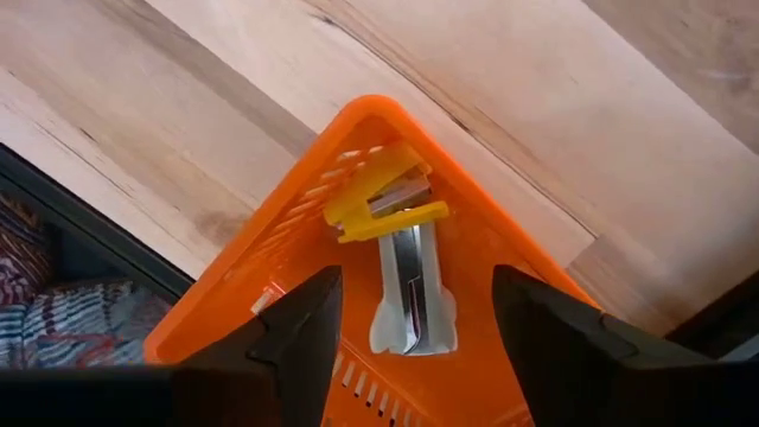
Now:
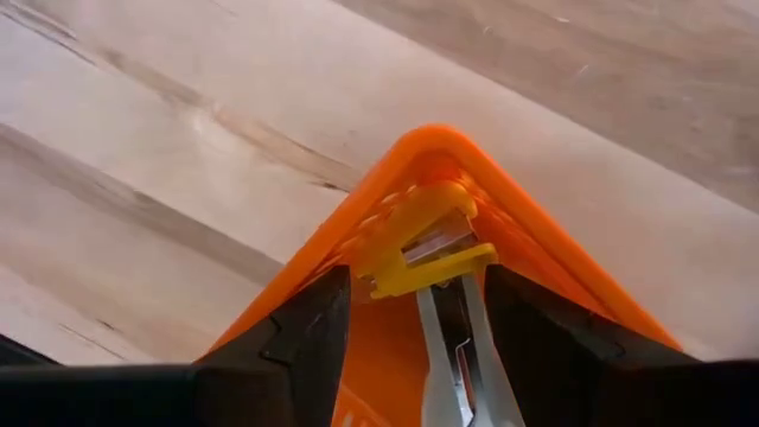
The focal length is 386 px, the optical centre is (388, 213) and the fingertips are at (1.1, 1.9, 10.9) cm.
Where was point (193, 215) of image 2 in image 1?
[189, 31]
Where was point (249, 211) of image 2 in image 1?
[243, 32]
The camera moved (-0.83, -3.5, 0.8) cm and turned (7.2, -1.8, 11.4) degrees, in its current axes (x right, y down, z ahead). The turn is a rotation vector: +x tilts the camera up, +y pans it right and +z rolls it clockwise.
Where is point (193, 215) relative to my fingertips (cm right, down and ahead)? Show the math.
Match in image 1: (189, 31)
Lens distortion: small
Corrected for the turn = (189, 31) rotated by (-7.2, 1.8, -11.4) degrees = (187, 128)
Disparity in y = 128 − 215 = -87 px
Pixels from centre = 128 − 213 = -85 px
Depth = (focal length × move down − pixels from centre × move ahead) ÷ disparity = (386 × (-3.5) − (-85) × 0.8) ÷ (-87) = (-1351 − (-68)) ÷ (-87) = -1283 ÷ (-87) = 14.7 cm
Right of the camera = (x − centre x) × depth ÷ focal length = (193 − 388) × 14.7 ÷ 386 = -7.4 cm
Down from the camera = (y − centre y) × depth ÷ focal length = (215 − 213) × 14.7 ÷ 386 = 0.1 cm
From the fingertips = (right, down, depth) − fingertips = (-7.4, 0.1, 14.7) − (1.1, 1.9, 10.9) = (-8.5, -1.8, 3.8) cm
Would the fingertips close on that exact spot? no
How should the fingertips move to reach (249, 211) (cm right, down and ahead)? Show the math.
Match in image 1: (243, 32)
Lens distortion: small
Corrected for the turn = (243, 32) rotated by (-7.2, 1.8, -11.4) degrees = (236, 118)
Disparity in y = 118 − 211 = -93 px
Pixels from centre = 118 − 213 = -95 px
Depth = (focal length × move down − pixels from centre × move ahead) ÷ disparity = (386 × (-3.5) − (-95) × 0.8) ÷ (-93) = (-1351 − (-76)) ÷ (-93) = -1275 ÷ (-93) = 13.7 cm
Right of the camera = (x − centre x) × depth ÷ focal length = (249 − 388) × 13.7 ÷ 386 = -4.9 cm
Down from the camera = (y − centre y) × depth ÷ focal length = (211 − 213) × 13.7 ÷ 386 = -0.1 cm
From the fingertips = (right, down, depth) − fingertips = (-4.9, -0.1, 13.7) − (1.1, 1.9, 10.9) = (-6.0, -2.0, 2.8) cm
Would the fingertips close on that exact spot? no
